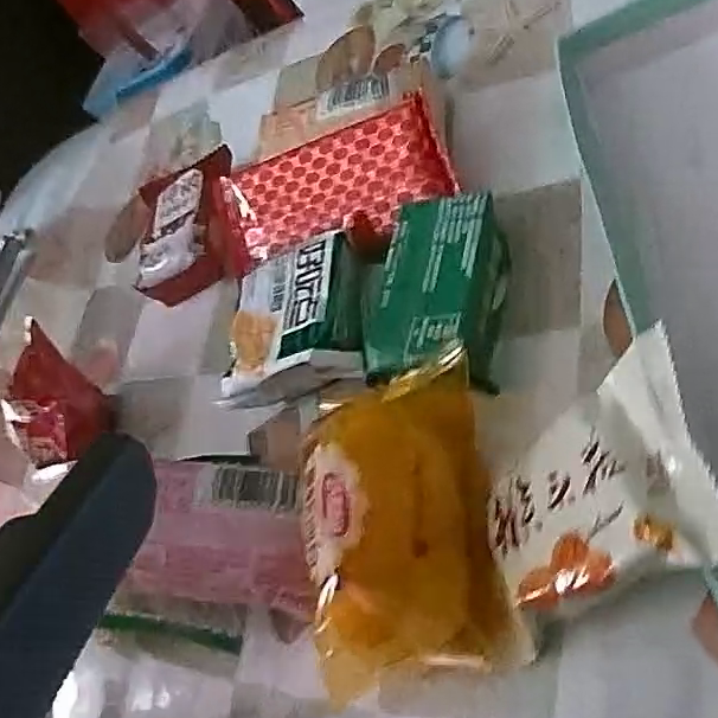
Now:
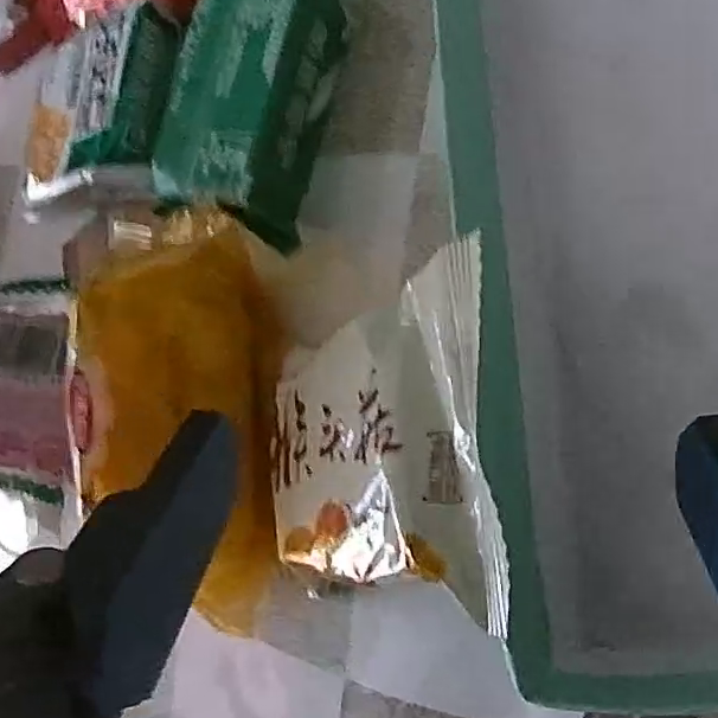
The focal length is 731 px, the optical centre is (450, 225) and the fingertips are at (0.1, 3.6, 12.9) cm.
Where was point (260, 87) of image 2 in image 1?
[461, 280]
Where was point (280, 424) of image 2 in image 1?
[502, 509]
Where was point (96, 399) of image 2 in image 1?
[351, 493]
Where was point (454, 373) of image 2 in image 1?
[656, 412]
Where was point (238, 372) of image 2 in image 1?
[455, 489]
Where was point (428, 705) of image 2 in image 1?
out of view
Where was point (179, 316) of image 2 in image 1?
[417, 437]
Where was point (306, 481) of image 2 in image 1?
[536, 534]
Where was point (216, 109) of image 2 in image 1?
[424, 300]
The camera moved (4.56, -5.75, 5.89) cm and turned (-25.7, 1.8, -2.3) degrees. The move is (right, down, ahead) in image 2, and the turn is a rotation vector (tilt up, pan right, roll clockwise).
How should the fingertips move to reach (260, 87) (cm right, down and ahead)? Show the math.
Match in image 1: (461, 280)
Lens distortion: small
Corrected for the turn = (461, 280) rotated by (25.7, -1.8, 2.3) degrees = (442, -61)
Shift in x = 442 − 260 = 182 px
Pixels from centre = 442 − 450 = -8 px
Depth = (focal length × move right − pixels from centre × move ahead) / shift = (731 × 4.56 − (-8) × 5.89) / 182 = (3333.36 − (-47.12)) / 182 = 3380.48 / 182 = 18.6 cm
Right of the camera ≈ -5.0 cm
Down from the camera ≈ -3.7 cm
From the fingertips = (right, down, depth) − fingertips = (-5.0, -3.7, 18.6) − (0.1, 3.6, 12.9) = (-5.1, -7.3, 5.7) cm
Between the fingers? no
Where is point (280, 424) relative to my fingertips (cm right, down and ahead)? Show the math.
Match in image 1: (502, 509)
Lens distortion: large, but it mostly cancels out here
Corrected for the turn = (502, 509) rotated by (25.7, -1.8, 2.3) degrees = (472, 169)
Shift in y = 169 − 424 = -255 px
Pixels from centre = 169 − 225 = -56 px
Depth = (focal length × move down − pixels from centre × move ahead) / shift = (731 × (-5.75) − (-56) × 5.89) / (-255) = (-4203.25 − (-329.84)) / (-255) = -3873.41 / (-255) = 15.2 cm
Right of the camera ≈ -3.7 cm
Down from the camera ≈ 4.3 cm
From the fingertips = (right, down, depth) − fingertips = (-3.7, 4.3, 15.2) − (0.1, 3.6, 12.9) = (-3.8, 0.7, 2.3) cm
Between the fingers? no
